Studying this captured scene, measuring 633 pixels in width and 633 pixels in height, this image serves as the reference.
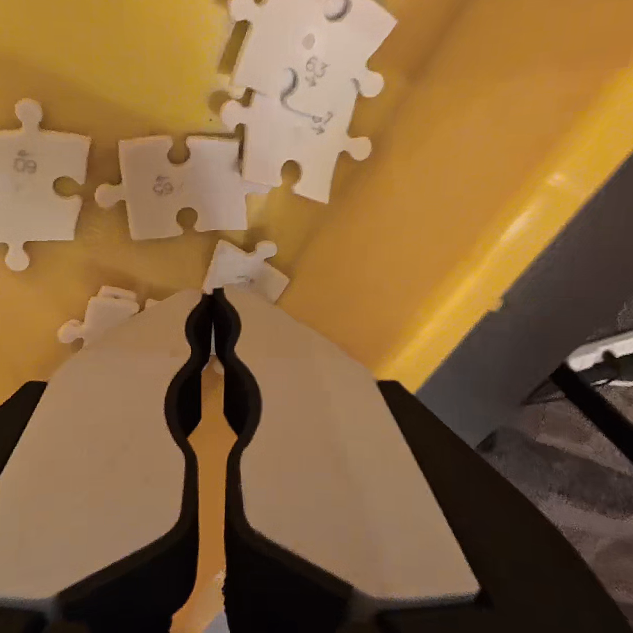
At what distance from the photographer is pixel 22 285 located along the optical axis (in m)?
0.13

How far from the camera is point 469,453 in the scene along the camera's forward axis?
0.09 metres

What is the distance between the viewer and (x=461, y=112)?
12.9 cm

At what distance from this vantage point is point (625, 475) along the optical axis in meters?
1.72

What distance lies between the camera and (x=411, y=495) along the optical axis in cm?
7.8

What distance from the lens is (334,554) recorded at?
6.8 cm

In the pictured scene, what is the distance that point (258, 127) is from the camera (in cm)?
13.1

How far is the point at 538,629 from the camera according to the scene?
2.52 inches

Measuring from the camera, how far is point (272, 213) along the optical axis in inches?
5.86
